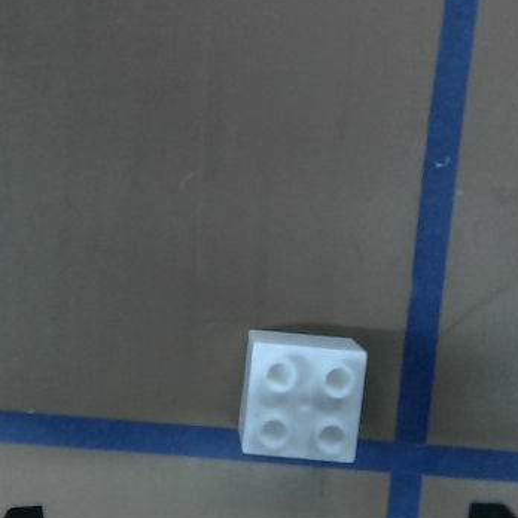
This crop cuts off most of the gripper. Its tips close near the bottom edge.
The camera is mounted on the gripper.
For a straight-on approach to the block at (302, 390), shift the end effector 1.5 cm to the right and 2.0 cm up.
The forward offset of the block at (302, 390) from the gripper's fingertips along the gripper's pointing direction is 3.4 cm.
